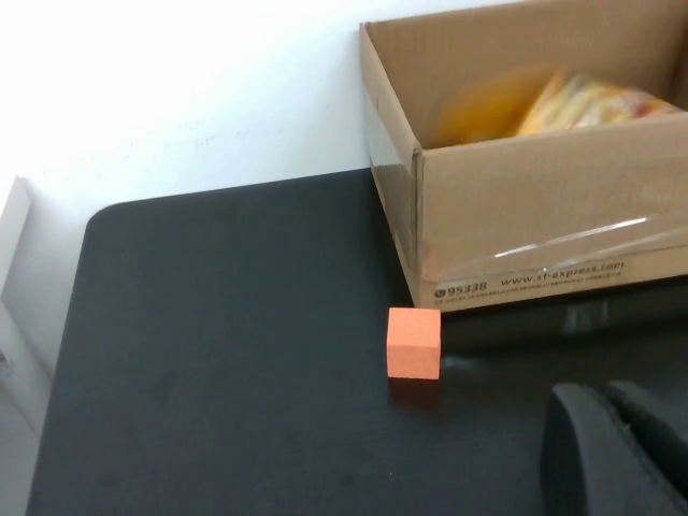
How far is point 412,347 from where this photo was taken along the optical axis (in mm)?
449

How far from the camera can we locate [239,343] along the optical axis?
507 mm

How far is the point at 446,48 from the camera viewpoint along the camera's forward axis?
59.2 cm

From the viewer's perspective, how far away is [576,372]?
0.46 metres

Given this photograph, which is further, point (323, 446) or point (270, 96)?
point (270, 96)

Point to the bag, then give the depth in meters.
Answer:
(586, 97), 0.587 meters

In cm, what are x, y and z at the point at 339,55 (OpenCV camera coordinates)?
(0.0, -19.4, 59.6)

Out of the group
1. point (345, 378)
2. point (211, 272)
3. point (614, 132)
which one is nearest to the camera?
point (614, 132)

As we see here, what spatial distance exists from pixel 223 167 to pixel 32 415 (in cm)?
35.2

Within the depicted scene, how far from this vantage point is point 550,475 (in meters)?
0.11

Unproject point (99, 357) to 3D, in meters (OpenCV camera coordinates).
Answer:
(-0.187, 0.071, 0.509)

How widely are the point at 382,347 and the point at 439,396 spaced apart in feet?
0.20

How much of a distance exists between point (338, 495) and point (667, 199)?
11.69 inches

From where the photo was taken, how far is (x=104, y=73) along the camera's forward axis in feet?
1.89

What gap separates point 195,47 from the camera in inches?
22.55

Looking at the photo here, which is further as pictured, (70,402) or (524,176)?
(70,402)

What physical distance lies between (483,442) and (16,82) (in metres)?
0.49

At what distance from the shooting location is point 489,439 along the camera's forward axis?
16.84 inches
